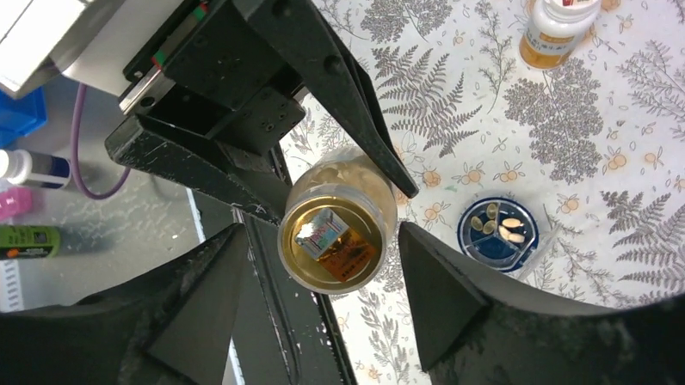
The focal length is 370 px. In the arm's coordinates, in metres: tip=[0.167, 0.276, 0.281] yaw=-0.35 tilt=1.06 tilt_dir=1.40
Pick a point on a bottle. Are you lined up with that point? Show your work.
Bottle: pixel (563, 17)
Where the gripper would land if lowered vertically: (322, 228)
Error right in the image ~ 0.146 m
Error up in the image ~ 0.176 m
Image right, in the arm's axes = (cos(yaw), sin(yaw)) = (cos(-0.35), sin(-0.35)) = (0.939, -0.343)
Image up, in the arm's axes = (-sin(yaw), cos(yaw)) = (0.343, 0.939)
Move = error right * image right + error up * image up = 0.146 * (0.939, -0.343) + 0.176 * (0.343, 0.939) = (0.197, 0.115) m
New position = tip + move = (0.167, 0.276) + (0.197, 0.115) = (0.364, 0.391) m
Length of the move = sqrt(0.197**2 + 0.115**2) = 0.228 m
Lined up (within 0.02 m)? 0.228 >= 0.02, so no
